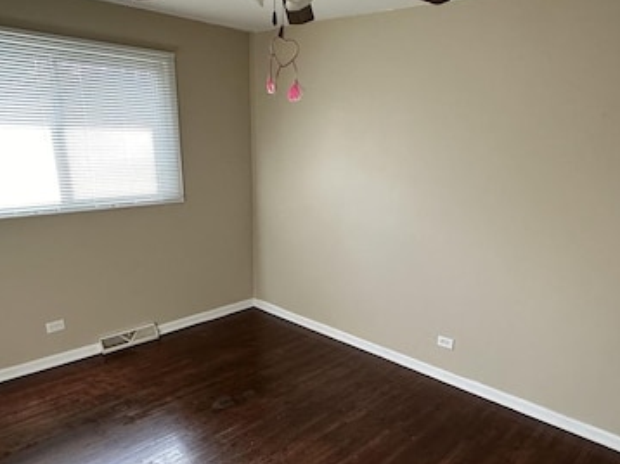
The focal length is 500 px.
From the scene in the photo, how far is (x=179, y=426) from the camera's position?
9.25 feet

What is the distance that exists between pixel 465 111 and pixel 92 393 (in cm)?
296

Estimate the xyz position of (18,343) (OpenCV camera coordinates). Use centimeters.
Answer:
(-198, 78, 339)

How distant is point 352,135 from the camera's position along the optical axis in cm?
378

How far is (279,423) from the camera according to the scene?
285 cm

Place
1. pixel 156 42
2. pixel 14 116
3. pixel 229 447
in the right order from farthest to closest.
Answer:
pixel 156 42 → pixel 14 116 → pixel 229 447

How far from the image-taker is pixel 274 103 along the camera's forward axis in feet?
14.2

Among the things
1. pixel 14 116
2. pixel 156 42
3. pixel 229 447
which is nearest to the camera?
pixel 229 447

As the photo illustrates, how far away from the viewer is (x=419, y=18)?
10.8 ft

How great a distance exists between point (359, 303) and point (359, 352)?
1.27ft

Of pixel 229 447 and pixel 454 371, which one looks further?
pixel 454 371

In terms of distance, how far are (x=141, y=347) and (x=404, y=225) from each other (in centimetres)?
226

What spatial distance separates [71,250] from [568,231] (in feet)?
10.6

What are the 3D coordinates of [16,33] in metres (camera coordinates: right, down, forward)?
(-1.71, -1.13, 3.18)

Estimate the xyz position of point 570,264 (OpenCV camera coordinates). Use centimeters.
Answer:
(147, 19, 273)

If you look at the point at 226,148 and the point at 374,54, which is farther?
the point at 226,148

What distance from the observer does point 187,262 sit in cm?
426

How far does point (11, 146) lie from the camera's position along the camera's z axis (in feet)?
10.6

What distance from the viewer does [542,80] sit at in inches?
109

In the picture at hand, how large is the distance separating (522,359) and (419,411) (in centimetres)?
72

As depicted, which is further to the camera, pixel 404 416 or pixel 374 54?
pixel 374 54

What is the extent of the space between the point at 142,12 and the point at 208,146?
1017 millimetres

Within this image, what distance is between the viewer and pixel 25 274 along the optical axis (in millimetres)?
3379
